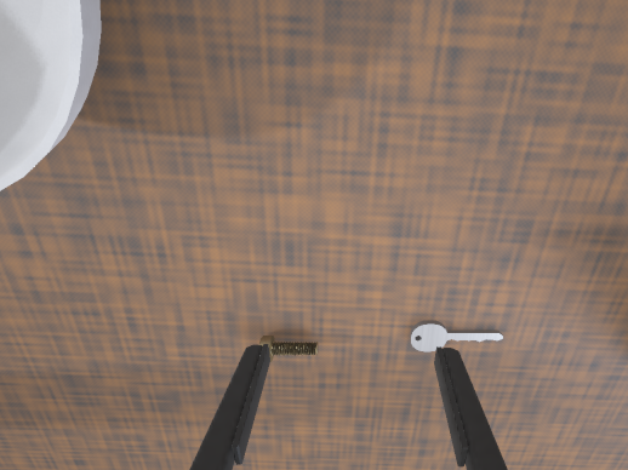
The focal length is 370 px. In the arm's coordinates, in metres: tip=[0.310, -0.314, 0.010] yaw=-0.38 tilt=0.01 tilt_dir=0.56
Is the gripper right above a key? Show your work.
Key: pixel (439, 336)
Spot straight below the gripper: (353, 257)
Error right in the picture ~ 0.053 m
Error up in the picture ~ -0.051 m
Picture right, in the arm's axes = (cos(yaw), sin(yaw)) = (cos(-0.38), sin(-0.38)) = (0.929, -0.371)
Picture up, in the arm's axes = (-sin(yaw), cos(yaw)) = (0.371, 0.929)
Move = error right * picture right + error up * picture up = 0.053 * (0.929, -0.371) + (-0.051) * (0.371, 0.929) = (0.030, -0.067) m
Goal = tip + move = (0.310, -0.314) + (0.030, -0.067) = (0.340, -0.381) m
Length of the move = sqrt(0.030**2 + (-0.067)**2) = 0.073 m
Lined up (within 0.02 m)? 0.073 >= 0.02, so no
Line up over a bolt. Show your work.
Bolt: pixel (289, 347)
Spot straight below the gripper: (353, 257)
Error right in the picture ~ -0.037 m
Error up in the picture ~ -0.056 m
Picture right, in the arm's axes = (cos(yaw), sin(yaw)) = (cos(-0.38), sin(-0.38)) = (0.929, -0.371)
Picture up, in the arm's axes = (-sin(yaw), cos(yaw)) = (0.371, 0.929)
Move = error right * picture right + error up * picture up = -0.037 * (0.929, -0.371) + (-0.056) * (0.371, 0.929) = (-0.055, -0.038) m
Goal = tip + move = (0.310, -0.314) + (-0.055, -0.038) = (0.255, -0.352) m
Length of the move = sqrt((-0.055)**2 + (-0.038)**2) = 0.067 m
Already lined up (within 0.02 m)? 0.067 >= 0.02, so no
